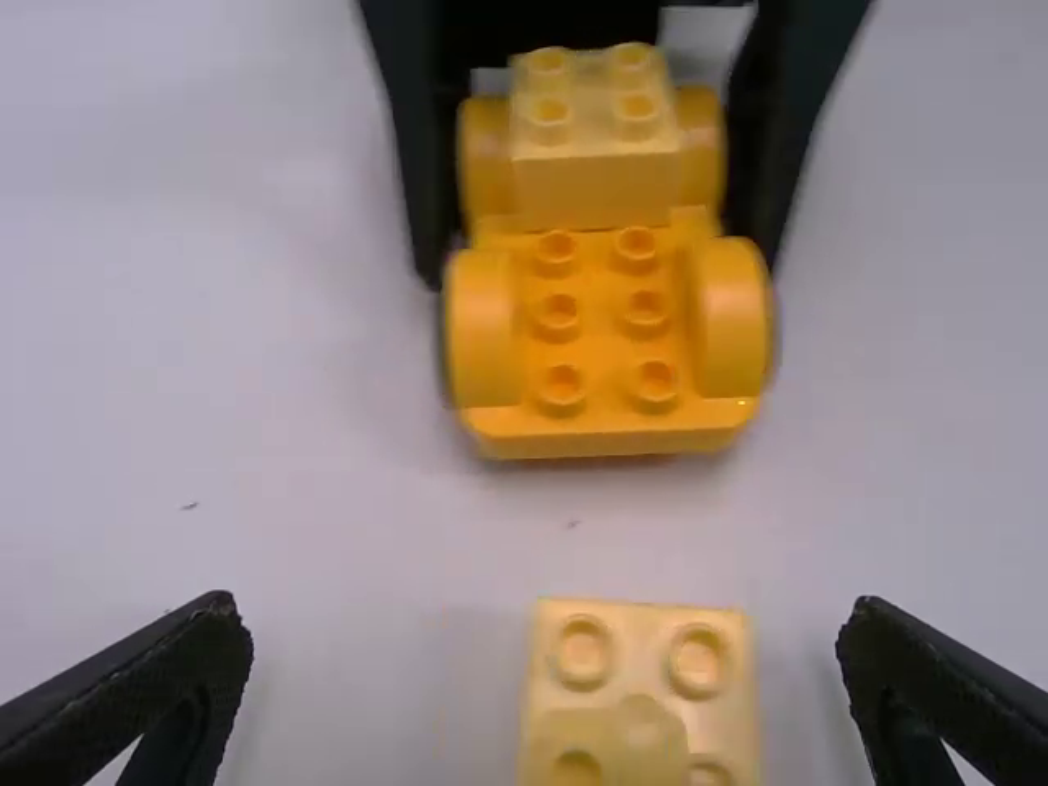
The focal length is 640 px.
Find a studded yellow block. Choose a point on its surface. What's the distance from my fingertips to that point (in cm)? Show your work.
Where the fingertips would meet: at (541, 631), depth ≈ 9.5 cm
Studded yellow block: at (642, 691), depth ≈ 8.8 cm
Ahead = object depth − fingertip depth = 8.8 − 9.5 = -0.7 cm
Right of the fingertips ≈ 1.4 cm
Down from the fingertips ≈ 0.6 cm
Total distance = √(ahead² + right² + down²) = √((-0.7)² + 1.4² + 0.6²) = 1.7 cm
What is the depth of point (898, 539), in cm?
11.9
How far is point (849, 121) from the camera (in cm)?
18.1
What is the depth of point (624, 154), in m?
0.119
